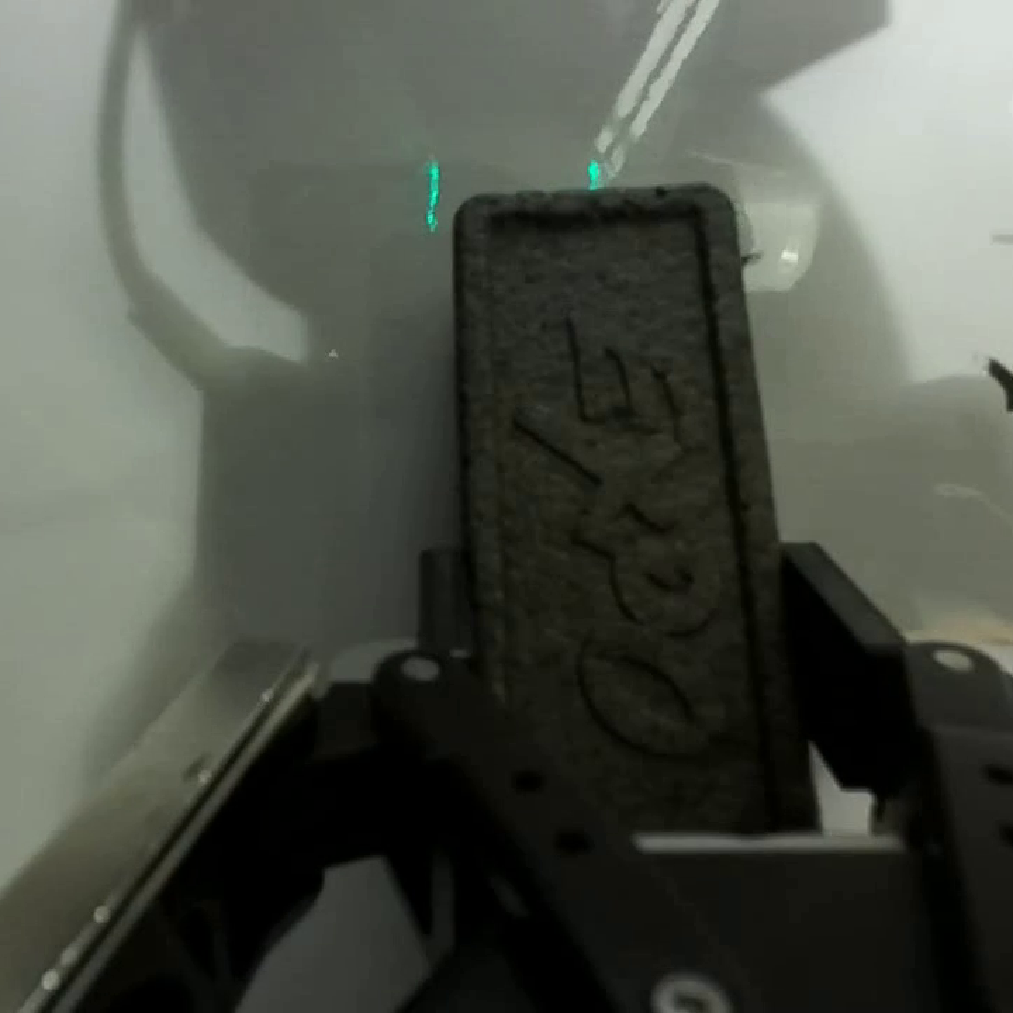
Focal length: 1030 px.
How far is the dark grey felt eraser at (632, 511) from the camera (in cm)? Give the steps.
Physical span ≈ 4.8 cm
Edges: (461, 535), (771, 493)
Apparent span = √((771 − 461)² + (535 − 493)²) = 313 px
Depth = focal length × physical span ÷ apparent span = 1030 × 4.8 ÷ 313 = 15.8 cm
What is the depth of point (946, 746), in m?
0.100
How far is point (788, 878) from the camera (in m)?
0.092
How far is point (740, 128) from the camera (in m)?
0.223
